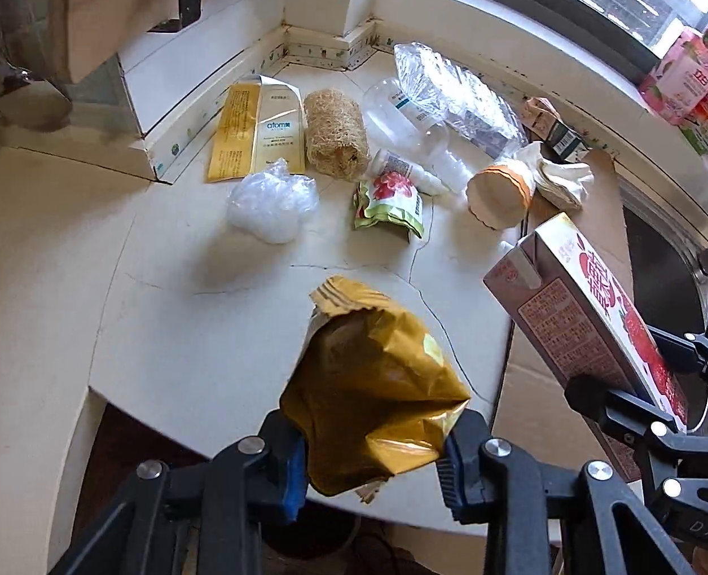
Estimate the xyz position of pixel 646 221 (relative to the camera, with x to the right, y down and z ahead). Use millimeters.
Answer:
(475, -112, 410)

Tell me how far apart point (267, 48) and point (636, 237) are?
62.9cm

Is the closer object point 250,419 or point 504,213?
point 250,419

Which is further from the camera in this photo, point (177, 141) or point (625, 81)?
point (625, 81)

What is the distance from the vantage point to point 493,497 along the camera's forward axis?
0.064 m

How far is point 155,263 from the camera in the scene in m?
0.244

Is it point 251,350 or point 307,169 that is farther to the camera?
point 307,169

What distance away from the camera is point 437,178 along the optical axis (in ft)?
1.022

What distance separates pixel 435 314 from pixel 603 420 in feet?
0.540

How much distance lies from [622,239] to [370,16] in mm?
469

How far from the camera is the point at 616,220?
35.1 cm

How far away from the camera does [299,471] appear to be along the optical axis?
0.075m

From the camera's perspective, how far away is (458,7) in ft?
1.151

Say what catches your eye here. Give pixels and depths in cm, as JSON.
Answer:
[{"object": "yellow packet", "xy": [251, 132], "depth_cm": 31.1}, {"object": "paper cup", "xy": [501, 191], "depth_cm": 27.7}, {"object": "crumpled plastic bag", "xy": [272, 202], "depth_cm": 22.7}, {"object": "green-red pouch", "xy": [391, 199], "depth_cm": 26.8}, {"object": "crumpled gold snack wrapper", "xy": [370, 380], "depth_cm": 8.2}, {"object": "loofah", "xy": [335, 132], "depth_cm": 26.9}]

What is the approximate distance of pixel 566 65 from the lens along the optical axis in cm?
36.1

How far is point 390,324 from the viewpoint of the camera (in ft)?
0.268

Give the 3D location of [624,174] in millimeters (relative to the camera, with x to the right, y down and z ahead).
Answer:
(451, -195, 428)

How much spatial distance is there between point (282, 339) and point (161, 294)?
0.334 feet
